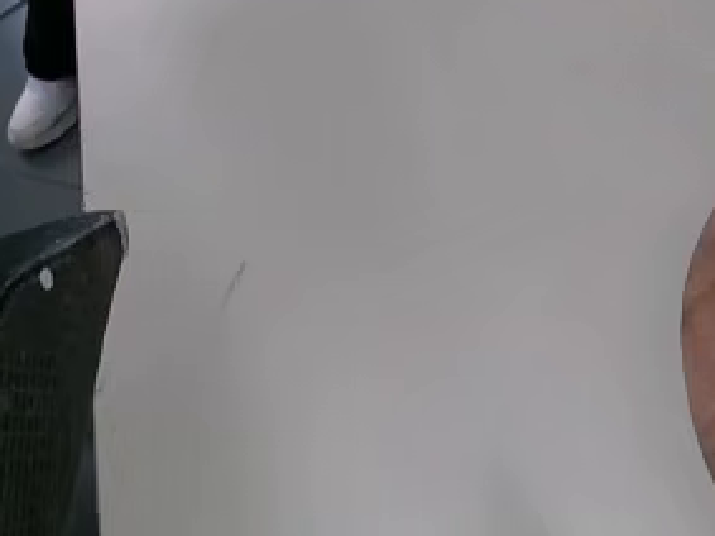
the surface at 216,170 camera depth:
11.4 in.
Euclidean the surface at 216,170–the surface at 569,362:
4.7 in.
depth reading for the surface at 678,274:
9.0 in.
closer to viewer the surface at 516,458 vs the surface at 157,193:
The surface at 516,458.
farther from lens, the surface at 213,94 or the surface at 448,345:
The surface at 213,94.
